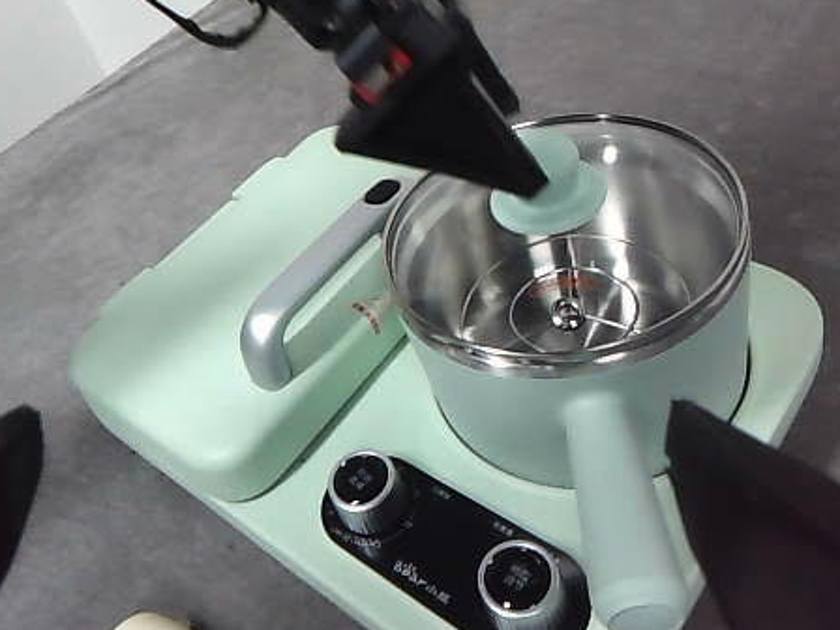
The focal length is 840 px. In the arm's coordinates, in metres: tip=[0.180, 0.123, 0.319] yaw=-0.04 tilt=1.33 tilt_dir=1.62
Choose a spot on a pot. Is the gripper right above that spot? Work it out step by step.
Pot: pixel (572, 325)
Going straight down, the gripper lands: below the picture
Offset right in the picture: about 0.042 m
Offset up in the picture: about 0.200 m
Picture right, in the arm's axes = (cos(yaw), sin(yaw)) = (cos(-0.04), sin(-0.04)) = (0.999, -0.040)
Picture up, in the arm's axes = (-sin(yaw), cos(yaw)) = (0.040, 0.999)
Move = offset right * picture right + offset up * picture up = 0.042 * (0.999, -0.040) + 0.200 * (0.040, 0.999) = (0.050, 0.198) m
New position = tip + move = (0.180, 0.123) + (0.050, 0.198) = (0.230, 0.321) m
Distance to move = sqrt(0.050^2 + 0.198^2) = 0.204 m
Lined up (within 0.02 m)? 0.204 >= 0.02, so no
